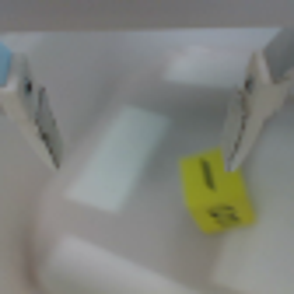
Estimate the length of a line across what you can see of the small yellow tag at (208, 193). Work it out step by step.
True size ≈ 3.5 cm
Endpoints: (186, 201), (242, 182)
Size in the image = √((242 − 186)² + (201 − 182)²) = 59 px
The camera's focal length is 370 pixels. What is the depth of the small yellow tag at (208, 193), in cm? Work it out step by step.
Depth = focal length × true size ÷ size in the image = 370 × 3.5 ÷ 59 = 21.9 cm
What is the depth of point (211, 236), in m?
0.24
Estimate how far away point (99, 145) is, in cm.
31.3
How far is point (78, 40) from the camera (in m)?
0.34
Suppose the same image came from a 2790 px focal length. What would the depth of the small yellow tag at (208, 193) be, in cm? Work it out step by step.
Depth = focal length × true size ÷ size in the image = 2790 × 3.5 ÷ 59 = 165.5 cm
